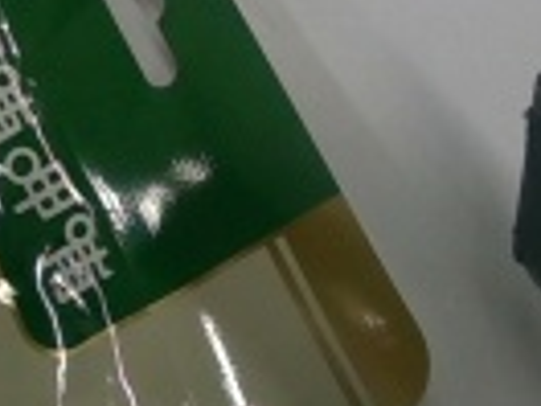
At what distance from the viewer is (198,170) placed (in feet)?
0.397

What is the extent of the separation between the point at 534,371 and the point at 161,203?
5.4cm

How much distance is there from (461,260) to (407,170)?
14mm

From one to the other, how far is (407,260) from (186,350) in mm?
33

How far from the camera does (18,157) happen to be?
12.4 cm

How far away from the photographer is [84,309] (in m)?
0.122

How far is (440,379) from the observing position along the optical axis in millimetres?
126

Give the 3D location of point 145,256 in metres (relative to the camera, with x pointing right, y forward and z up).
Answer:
(-0.017, 0.121, -0.007)

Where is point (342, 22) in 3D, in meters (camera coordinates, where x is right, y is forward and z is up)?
(0.010, 0.131, 0.027)

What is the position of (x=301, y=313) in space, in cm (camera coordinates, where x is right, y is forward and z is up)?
(0.4, 11.8, -1.4)

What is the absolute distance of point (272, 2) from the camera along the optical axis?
0.132 m

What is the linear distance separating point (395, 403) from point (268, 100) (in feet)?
0.137

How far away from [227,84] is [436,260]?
0.124 feet

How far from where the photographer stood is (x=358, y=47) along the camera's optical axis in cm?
13.1

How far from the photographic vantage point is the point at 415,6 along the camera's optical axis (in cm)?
13.0

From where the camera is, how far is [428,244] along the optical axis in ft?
0.420

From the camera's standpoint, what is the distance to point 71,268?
0.122m
